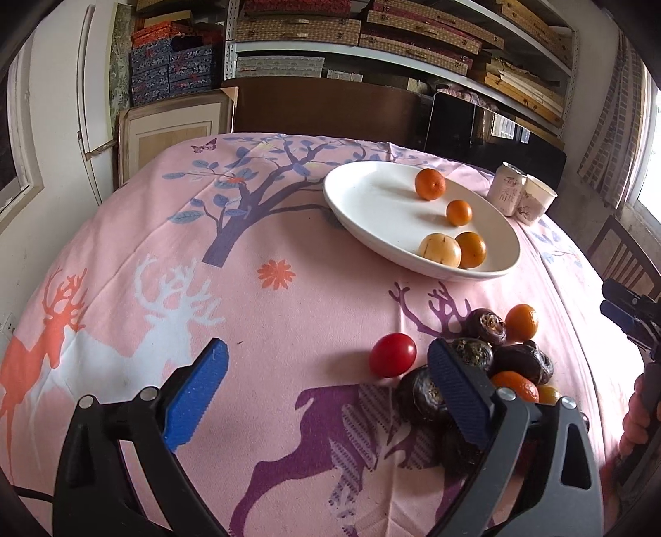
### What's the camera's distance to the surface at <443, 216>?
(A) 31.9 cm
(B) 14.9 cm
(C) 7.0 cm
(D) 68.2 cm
A

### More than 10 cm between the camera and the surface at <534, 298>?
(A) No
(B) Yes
B

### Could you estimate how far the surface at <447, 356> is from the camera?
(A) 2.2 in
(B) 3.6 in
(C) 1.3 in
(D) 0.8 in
B

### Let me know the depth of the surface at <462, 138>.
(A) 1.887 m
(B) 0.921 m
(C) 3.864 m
B

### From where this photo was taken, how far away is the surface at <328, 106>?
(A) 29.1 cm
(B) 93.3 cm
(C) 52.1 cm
B

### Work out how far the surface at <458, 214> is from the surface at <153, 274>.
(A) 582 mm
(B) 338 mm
B

